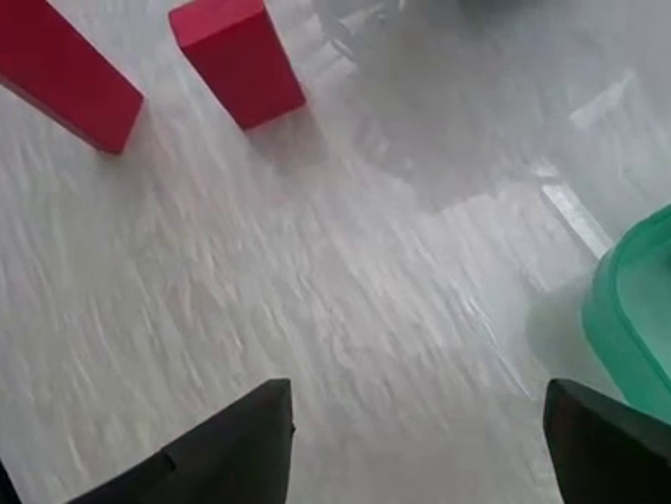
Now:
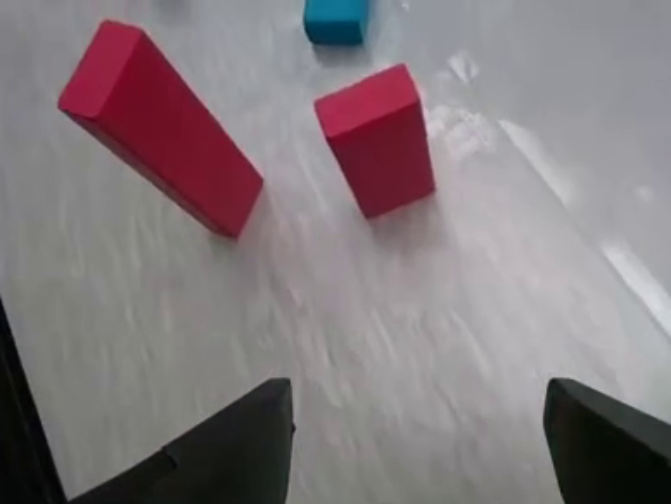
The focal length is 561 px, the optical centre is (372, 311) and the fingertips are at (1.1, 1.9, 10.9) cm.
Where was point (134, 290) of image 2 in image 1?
[24, 211]
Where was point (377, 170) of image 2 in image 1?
[241, 81]
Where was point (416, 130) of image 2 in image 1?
[271, 41]
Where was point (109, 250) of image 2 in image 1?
out of view
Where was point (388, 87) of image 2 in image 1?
out of view
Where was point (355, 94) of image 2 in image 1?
[205, 5]
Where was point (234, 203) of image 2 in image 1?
[113, 118]
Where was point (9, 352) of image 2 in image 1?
out of view
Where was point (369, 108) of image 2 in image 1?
[218, 18]
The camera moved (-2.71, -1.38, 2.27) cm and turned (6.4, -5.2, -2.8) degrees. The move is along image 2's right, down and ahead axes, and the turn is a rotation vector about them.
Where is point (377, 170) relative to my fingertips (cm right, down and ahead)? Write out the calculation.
In image 1: (241, 81)
Lens distortion: small
Without the rotation = (241, 81) rotated by (-6.4, 5.2, 2.8) degrees = (307, 150)
Disparity in x = 307 - 377 = -70 px
Pixels from centre = 307 - 372 = -65 px
Depth = (focal length * move right - pixels from centre * move ahead) / disparity = (561 * (-2.71) - (-65) * 2.27) / (-70) = (-1520.31 - (-147.55)) / (-70) = -1372.76 / (-70) = 19.6 cm
Right of the camera = (x - centre x) * depth / focal length = (377 - 372) * 19.6 / 561 = 0.2 cm
Down from the camera = (y - centre y) * depth / focal length = (170 - 311) * 19.6 / 561 = -4.9 cm
From the fingertips = (right, down, depth) - fingertips = (0.2, -4.9, 19.6) - (1.1, 1.9, 10.9) = (-0.9, -6.8, 8.7) cm
Between the fingers? no
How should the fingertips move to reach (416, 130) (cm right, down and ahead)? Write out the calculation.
In image 1: (271, 41)
Lens distortion: small
Without the rotation = (271, 41) rotated by (-6.4, 5.2, 2.8) degrees = (337, 114)
Disparity in x = 337 - 416 = -79 px
Pixels from centre = 337 - 372 = -35 px
Depth = (focal length * move right - pixels from centre * move ahead) / disparity = (561 * (-2.71) - (-35) * 2.27) / (-79) = (-1520.31 - (-79.45)) / (-79) = -1440.86 / (-79) = 18.2 cm
Right of the camera = (x - centre x) * depth / focal length = (416 - 372) * 18.2 / 561 = 1.4 cm
Down from the camera = (y - centre y) * depth / focal length = (130 - 311) * 18.2 / 561 = -5.9 cm
From the fingertips = (right, down, depth) - fingertips = (1.4, -5.9, 18.2) - (1.1, 1.9, 10.9) = (0.3, -7.8, 7.3) cm
Between the fingers? no
